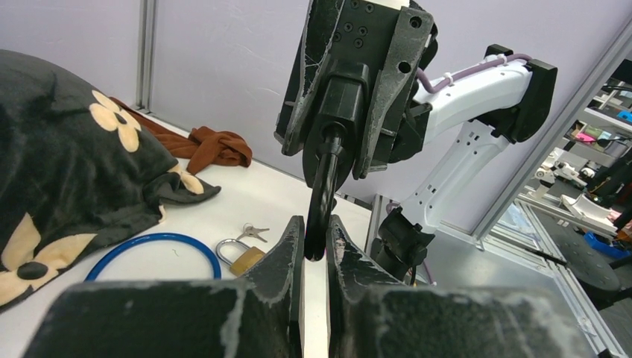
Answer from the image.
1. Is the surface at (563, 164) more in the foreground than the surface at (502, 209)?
No
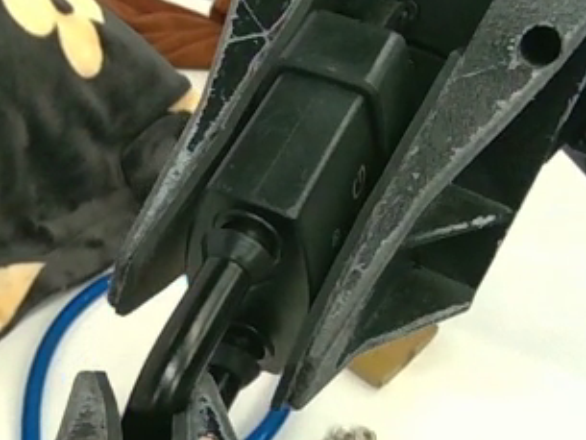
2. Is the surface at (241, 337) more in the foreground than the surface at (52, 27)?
Yes
